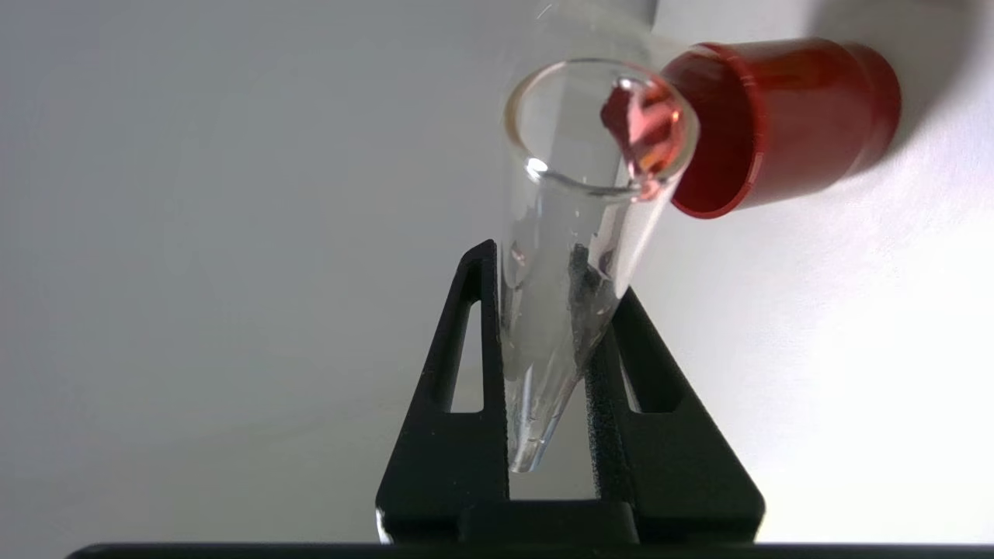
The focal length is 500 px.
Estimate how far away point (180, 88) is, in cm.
31.7
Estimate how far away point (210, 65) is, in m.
0.315
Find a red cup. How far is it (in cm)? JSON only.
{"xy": [783, 124], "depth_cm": 21.0}
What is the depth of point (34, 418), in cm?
42.2
